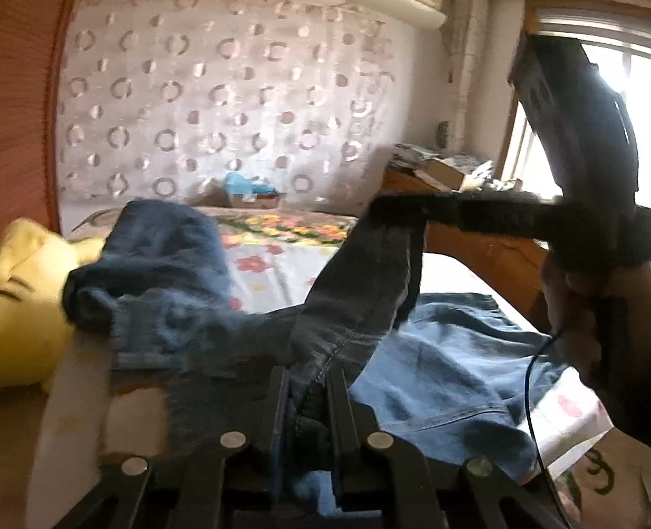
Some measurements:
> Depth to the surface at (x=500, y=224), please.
I'd say 5.3 inches.
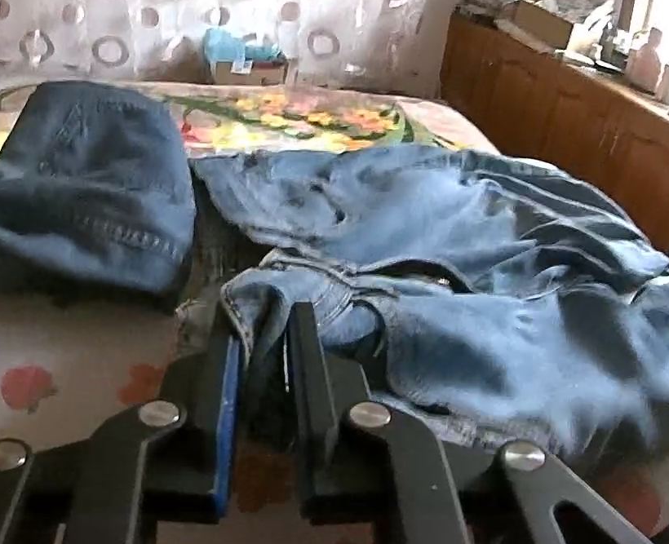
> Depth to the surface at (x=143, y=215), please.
I'd say 12.1 inches.
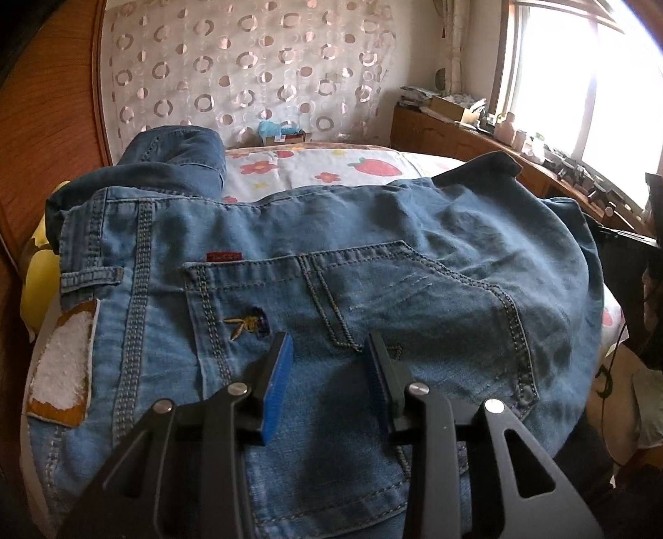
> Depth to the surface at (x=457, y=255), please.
I'd say 6.3 inches.
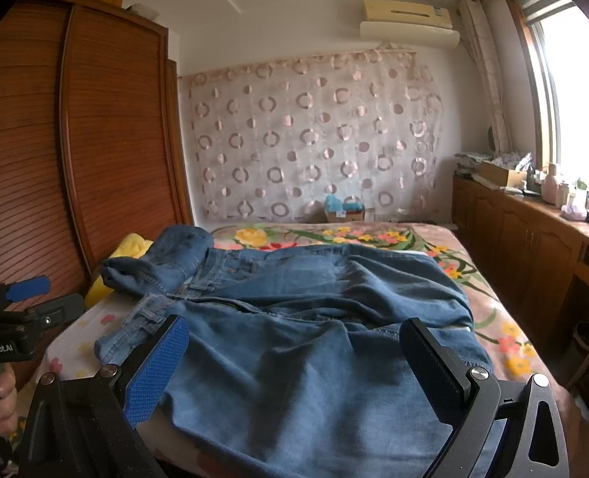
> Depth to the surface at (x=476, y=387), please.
I'd say 2.1 inches.
